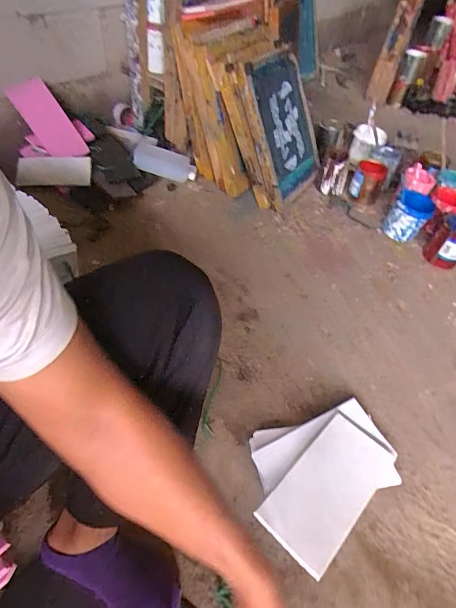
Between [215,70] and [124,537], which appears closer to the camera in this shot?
[124,537]

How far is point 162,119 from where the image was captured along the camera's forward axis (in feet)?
4.551

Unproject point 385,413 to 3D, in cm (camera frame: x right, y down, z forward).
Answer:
(35.0, 24.5, 86.9)

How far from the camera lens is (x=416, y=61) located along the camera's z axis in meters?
1.855

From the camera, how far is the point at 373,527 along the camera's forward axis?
707 millimetres

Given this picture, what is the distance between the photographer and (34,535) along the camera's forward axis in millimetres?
618

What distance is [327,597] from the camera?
637 mm

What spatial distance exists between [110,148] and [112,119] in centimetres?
21.9

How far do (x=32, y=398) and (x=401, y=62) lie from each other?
2107 mm

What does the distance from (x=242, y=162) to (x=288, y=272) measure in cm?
38.5

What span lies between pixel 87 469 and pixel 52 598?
374 mm

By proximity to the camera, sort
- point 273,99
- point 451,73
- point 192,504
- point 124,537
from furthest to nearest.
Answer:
point 451,73
point 273,99
point 124,537
point 192,504

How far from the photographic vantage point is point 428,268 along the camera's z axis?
1226 mm

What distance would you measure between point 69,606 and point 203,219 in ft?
3.482

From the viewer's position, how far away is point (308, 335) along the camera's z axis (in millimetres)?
1020

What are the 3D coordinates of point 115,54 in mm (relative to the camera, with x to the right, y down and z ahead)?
(-375, -833, 1302)

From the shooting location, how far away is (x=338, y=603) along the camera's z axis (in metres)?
0.634

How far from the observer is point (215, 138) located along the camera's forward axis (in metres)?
1.234

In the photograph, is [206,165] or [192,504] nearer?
[192,504]

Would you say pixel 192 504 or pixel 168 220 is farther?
pixel 168 220

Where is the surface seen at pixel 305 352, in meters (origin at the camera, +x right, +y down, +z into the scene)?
(0.196, 0.122, 0.983)

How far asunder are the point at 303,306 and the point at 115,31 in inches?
41.64

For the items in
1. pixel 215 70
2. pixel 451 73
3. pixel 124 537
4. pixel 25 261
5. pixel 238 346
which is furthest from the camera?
pixel 451 73
